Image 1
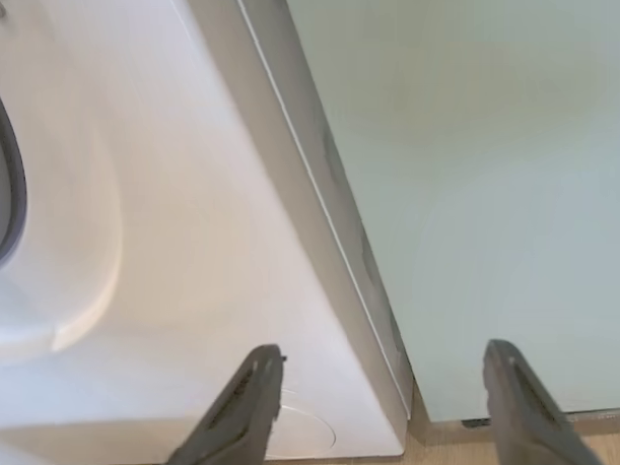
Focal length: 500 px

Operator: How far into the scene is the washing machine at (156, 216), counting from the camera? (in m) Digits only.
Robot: 0.301
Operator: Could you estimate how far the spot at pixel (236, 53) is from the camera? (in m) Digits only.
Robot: 0.234
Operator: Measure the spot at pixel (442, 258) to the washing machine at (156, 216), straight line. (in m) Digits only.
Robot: 0.169
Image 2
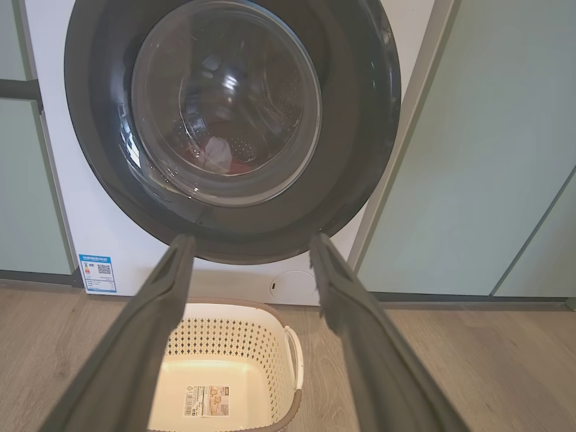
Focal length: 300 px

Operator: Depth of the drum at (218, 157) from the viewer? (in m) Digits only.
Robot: 0.548
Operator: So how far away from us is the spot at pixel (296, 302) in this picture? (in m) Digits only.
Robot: 0.759
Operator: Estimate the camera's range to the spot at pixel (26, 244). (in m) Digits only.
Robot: 0.571
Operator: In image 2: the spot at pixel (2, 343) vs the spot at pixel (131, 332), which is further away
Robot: spot at pixel (2, 343)
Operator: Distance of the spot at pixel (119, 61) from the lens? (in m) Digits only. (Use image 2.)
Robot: 0.419
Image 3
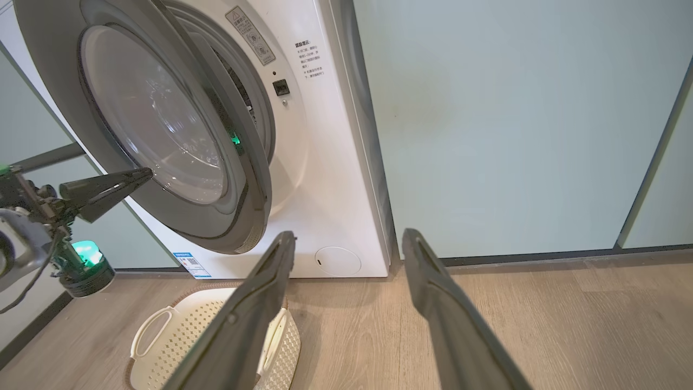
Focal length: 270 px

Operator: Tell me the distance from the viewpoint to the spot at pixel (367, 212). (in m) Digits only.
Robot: 0.523
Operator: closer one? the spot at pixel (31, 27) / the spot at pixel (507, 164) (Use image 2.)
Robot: spot at pixel (31, 27)
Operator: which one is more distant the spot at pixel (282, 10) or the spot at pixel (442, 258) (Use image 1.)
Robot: spot at pixel (442, 258)
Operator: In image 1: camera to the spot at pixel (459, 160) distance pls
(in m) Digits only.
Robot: 0.246
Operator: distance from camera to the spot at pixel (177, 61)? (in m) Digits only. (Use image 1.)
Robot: 0.234
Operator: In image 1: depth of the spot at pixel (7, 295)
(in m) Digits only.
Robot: 0.414
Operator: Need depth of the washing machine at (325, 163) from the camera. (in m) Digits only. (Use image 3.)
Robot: 0.470
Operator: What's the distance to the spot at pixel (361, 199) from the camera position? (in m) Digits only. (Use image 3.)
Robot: 0.505
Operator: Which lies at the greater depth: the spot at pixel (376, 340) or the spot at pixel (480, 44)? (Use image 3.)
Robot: spot at pixel (376, 340)
